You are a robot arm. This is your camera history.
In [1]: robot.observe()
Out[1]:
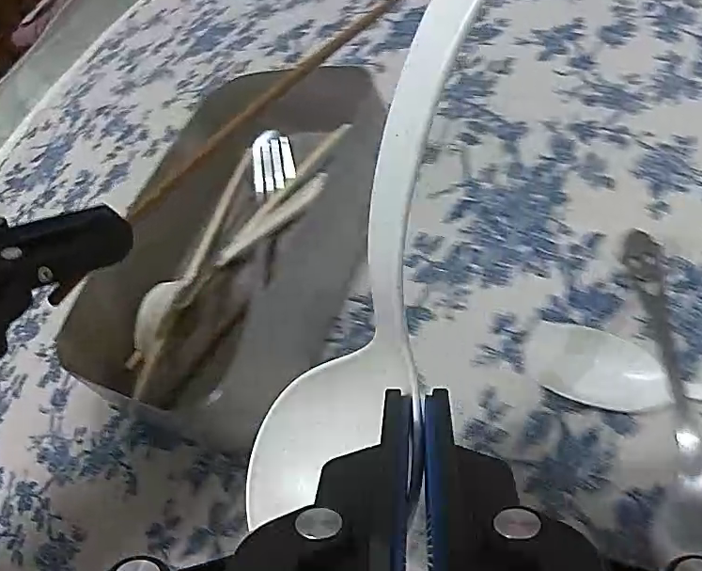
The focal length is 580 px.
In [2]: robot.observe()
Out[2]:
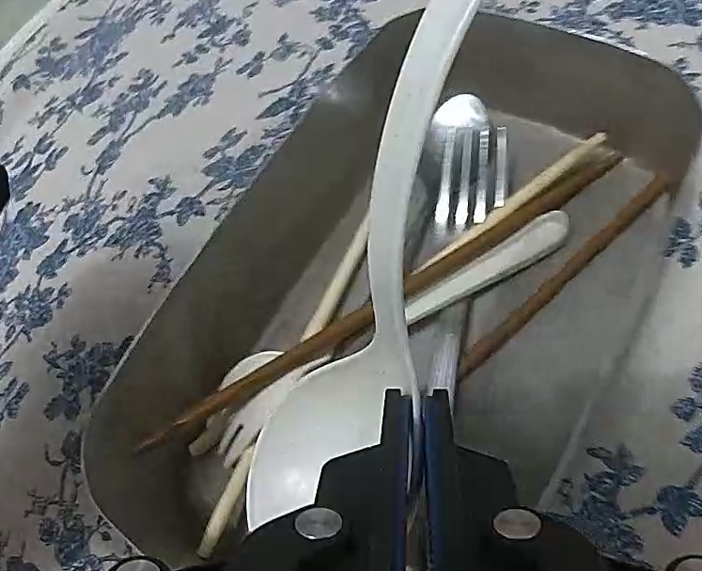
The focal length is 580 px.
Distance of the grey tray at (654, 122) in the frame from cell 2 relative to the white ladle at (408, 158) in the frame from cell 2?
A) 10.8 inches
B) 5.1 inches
B
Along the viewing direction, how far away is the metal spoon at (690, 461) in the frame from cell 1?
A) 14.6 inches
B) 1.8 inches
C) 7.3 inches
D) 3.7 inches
C
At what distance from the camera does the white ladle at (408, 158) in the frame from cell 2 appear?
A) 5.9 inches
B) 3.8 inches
B
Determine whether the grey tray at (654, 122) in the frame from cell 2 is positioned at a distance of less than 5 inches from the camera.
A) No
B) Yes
A
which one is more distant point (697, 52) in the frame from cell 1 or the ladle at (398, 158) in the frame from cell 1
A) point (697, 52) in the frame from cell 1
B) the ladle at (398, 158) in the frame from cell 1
A
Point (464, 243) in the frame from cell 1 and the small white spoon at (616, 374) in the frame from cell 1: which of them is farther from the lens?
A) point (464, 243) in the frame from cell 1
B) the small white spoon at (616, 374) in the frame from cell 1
A
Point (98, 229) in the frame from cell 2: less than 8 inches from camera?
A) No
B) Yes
A
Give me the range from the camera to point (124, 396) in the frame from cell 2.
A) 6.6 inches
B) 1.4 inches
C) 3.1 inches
A
